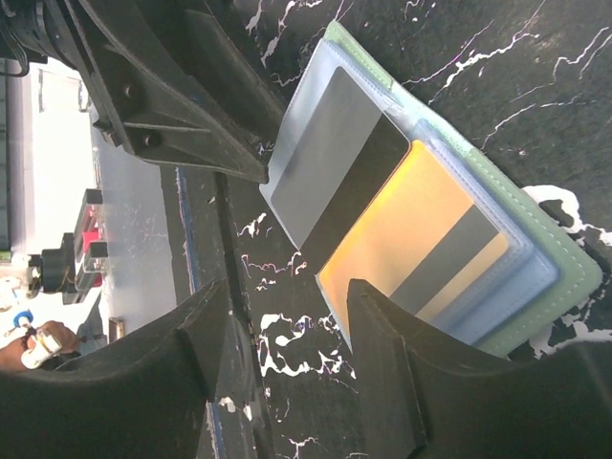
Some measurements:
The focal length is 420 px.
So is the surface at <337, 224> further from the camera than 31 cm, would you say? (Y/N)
N
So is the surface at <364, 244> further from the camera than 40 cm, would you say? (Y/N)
N
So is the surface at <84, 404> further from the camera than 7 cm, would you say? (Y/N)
N
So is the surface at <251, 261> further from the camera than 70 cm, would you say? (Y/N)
N
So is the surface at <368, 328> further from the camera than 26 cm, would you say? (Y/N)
N
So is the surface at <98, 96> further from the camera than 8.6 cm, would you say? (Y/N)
Y
